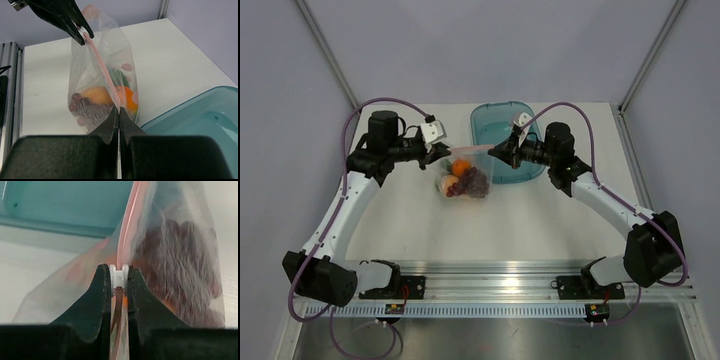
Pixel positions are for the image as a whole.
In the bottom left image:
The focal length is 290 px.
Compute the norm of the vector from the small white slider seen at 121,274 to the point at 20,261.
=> 39.6 cm
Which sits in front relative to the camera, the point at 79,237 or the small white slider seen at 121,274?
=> the small white slider seen at 121,274
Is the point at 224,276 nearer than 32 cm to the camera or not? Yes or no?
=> no
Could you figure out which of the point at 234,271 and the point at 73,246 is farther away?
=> the point at 73,246
